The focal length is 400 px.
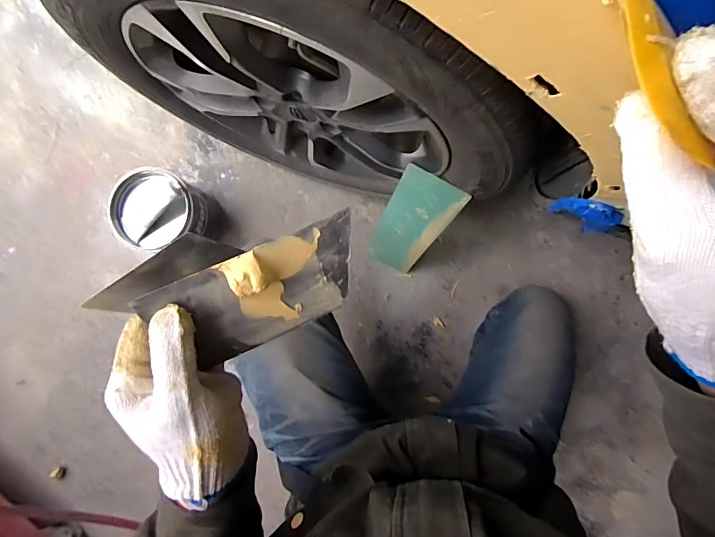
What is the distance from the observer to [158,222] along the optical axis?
728 mm

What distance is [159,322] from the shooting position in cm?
24.0

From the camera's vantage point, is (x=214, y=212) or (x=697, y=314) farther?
(x=214, y=212)

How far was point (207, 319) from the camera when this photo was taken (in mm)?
264

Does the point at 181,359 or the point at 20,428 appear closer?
the point at 181,359

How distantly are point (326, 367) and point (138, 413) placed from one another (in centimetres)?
33.5

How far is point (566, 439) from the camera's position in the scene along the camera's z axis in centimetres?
84.9

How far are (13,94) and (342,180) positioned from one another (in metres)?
0.749

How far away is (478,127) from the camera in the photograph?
1.237 feet

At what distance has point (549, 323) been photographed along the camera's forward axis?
0.670 meters

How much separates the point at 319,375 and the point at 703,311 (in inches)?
17.88

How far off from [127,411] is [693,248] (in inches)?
11.67

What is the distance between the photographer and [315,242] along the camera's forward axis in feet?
0.856

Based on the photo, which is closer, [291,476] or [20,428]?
[291,476]

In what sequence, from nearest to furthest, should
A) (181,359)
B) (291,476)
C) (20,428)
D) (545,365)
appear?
1. (181,359)
2. (291,476)
3. (545,365)
4. (20,428)

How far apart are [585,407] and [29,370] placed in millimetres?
1156

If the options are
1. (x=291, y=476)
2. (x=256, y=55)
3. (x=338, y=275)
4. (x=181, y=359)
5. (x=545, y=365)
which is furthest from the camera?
(x=545, y=365)

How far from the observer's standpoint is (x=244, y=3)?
302 millimetres

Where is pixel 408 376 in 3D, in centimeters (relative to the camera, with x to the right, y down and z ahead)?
(10.6, 22.6, 84.7)

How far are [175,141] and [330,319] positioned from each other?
22.46 inches

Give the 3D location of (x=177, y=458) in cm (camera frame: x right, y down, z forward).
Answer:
(-11.0, 11.6, 24.7)

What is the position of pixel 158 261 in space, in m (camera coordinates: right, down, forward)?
(-0.118, -0.004, 0.240)

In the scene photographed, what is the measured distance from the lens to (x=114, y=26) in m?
0.446
